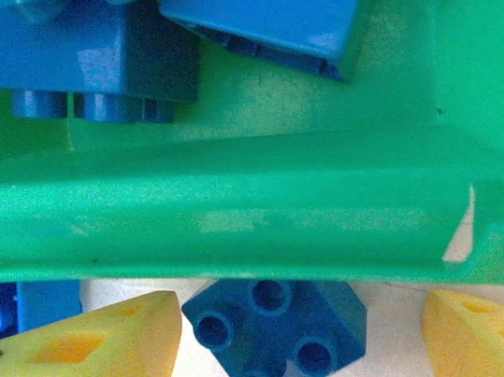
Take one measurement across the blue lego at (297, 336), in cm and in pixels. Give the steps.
Real size ≈ 3.8 cm
Edges: (195, 336), (365, 336)
Size in the image = 365 − 195 = 170 px
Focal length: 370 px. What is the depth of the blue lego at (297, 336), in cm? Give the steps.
Distance from the camera = focal length × real size / size in the image = 370 × 3.8 / 170 = 8.3 cm
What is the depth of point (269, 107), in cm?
9.1
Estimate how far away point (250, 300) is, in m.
0.077
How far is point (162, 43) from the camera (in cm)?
7.3
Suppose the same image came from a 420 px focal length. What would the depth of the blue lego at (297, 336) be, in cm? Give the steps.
Distance from the camera = focal length × real size / size in the image = 420 × 3.8 / 170 = 9.4 cm
